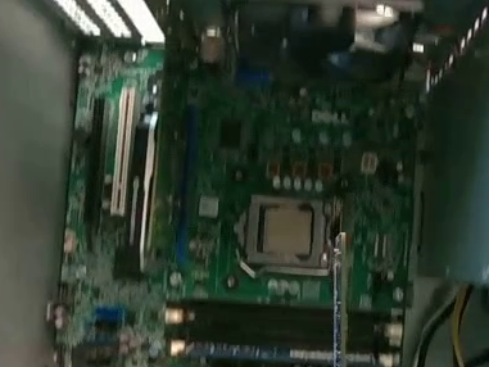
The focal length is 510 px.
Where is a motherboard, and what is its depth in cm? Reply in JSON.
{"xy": [214, 185], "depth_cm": 36.0}
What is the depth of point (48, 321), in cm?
34.3
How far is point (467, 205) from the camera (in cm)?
27.0
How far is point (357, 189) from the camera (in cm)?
36.3
